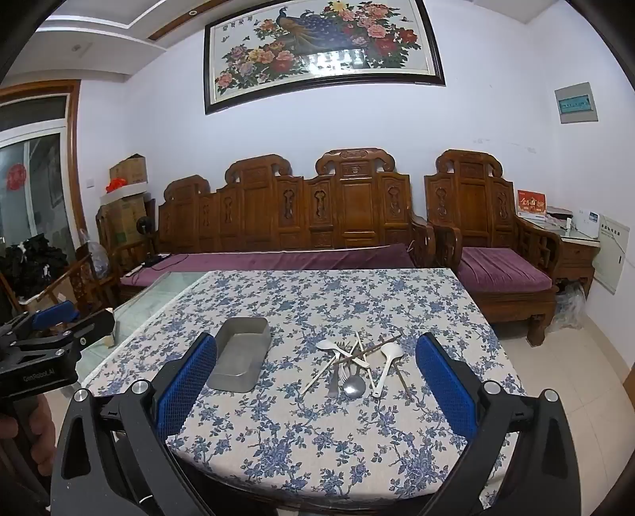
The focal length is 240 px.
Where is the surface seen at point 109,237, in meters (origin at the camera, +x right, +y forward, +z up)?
(-1.755, 1.516, 0.257)

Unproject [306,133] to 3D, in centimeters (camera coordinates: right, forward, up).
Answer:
(-6.6, 149.8, 92.3)

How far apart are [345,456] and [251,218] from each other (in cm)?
163.3

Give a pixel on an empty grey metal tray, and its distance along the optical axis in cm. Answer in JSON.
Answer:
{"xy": [241, 358], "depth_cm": 53.9}

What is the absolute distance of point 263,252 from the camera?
163.6cm

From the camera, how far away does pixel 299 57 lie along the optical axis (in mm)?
1269

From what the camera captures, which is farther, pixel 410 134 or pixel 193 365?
pixel 410 134

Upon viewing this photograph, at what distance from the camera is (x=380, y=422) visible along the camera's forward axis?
351 millimetres

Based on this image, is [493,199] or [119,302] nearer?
[493,199]

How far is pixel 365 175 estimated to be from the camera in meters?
1.493

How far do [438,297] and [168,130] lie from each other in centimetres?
237.8

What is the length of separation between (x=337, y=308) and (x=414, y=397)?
0.374 m

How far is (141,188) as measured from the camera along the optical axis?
174.8 cm

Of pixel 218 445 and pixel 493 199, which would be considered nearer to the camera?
pixel 218 445

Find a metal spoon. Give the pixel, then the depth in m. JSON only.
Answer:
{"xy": [355, 384], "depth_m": 0.441}

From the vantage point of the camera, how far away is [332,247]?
5.263 ft

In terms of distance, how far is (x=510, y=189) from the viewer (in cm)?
124.4

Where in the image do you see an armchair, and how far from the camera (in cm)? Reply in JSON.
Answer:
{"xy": [488, 222], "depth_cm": 133.3}

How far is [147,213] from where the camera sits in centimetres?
190.1

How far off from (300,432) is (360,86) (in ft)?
5.935
